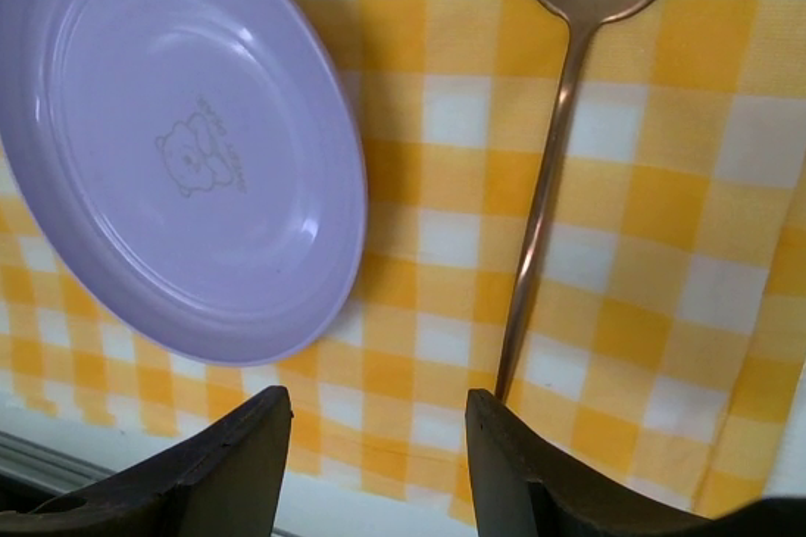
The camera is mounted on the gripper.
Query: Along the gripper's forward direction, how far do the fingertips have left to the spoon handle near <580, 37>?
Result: 0.111 meters.
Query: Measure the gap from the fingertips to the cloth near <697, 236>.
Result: 0.128 meters.
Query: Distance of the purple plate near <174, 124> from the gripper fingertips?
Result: 0.188 meters.
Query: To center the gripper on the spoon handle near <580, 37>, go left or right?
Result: Right.
